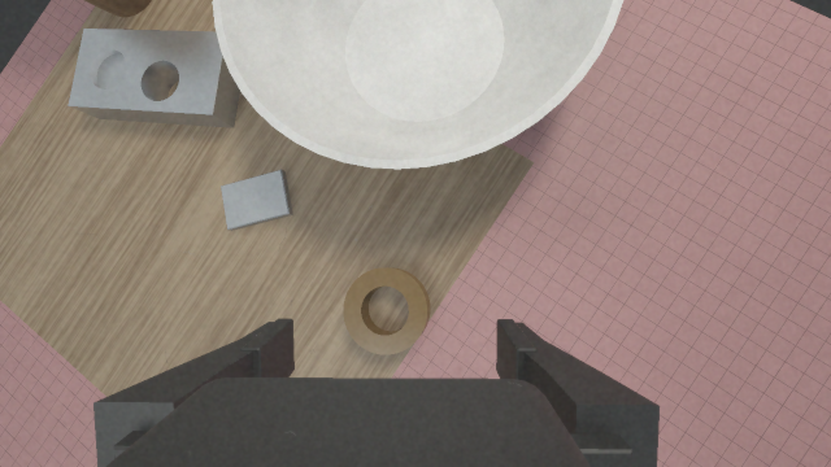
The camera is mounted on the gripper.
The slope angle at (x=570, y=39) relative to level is 57 degrees.
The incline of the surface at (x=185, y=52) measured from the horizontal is 0 degrees.
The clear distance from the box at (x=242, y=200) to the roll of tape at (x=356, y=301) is 2.9 in.
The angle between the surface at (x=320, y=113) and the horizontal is 56 degrees.
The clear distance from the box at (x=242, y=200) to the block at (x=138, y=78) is 1.8 in.
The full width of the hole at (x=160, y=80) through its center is 1.3 in.
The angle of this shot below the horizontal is 80 degrees.
